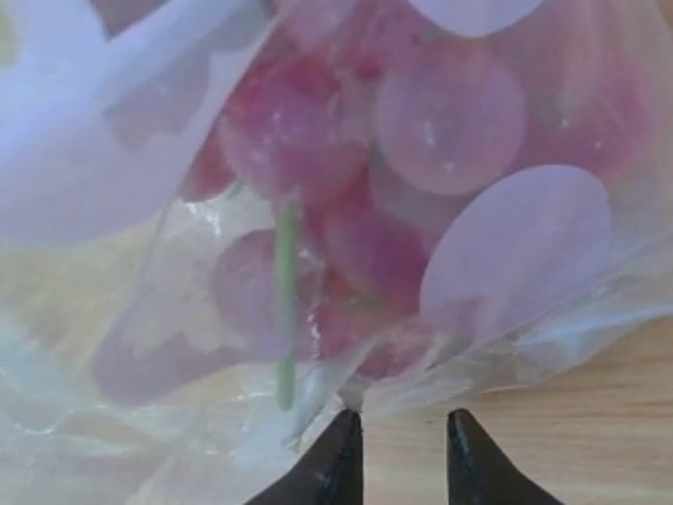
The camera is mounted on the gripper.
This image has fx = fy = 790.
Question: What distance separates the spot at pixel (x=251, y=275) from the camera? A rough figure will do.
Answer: About 13 centimetres.

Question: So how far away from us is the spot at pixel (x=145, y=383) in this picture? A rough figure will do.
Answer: About 14 centimetres.

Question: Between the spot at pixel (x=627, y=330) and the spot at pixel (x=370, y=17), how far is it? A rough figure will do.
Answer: About 7 centimetres.

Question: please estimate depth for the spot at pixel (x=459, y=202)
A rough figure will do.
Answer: About 12 centimetres.

